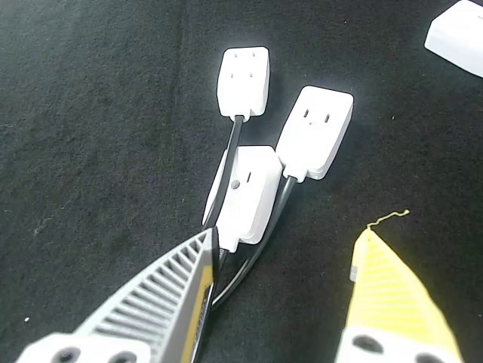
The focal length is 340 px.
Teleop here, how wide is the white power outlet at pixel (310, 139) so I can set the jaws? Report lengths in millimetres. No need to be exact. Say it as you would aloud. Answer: thirty millimetres
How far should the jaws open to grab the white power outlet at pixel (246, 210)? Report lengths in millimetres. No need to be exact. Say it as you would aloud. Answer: twenty-four millimetres
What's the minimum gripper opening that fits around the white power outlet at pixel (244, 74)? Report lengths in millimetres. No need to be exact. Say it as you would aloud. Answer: thirty millimetres
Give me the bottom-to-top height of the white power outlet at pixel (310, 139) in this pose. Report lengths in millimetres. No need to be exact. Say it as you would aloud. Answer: nineteen millimetres
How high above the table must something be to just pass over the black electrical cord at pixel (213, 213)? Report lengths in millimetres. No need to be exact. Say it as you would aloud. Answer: thirty-two millimetres
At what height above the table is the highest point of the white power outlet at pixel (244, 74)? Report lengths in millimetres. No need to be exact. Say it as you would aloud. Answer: twenty-one millimetres
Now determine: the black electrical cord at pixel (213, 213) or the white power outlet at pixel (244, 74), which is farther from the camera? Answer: the white power outlet
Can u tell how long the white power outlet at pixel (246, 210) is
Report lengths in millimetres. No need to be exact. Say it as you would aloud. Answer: fifty-six millimetres
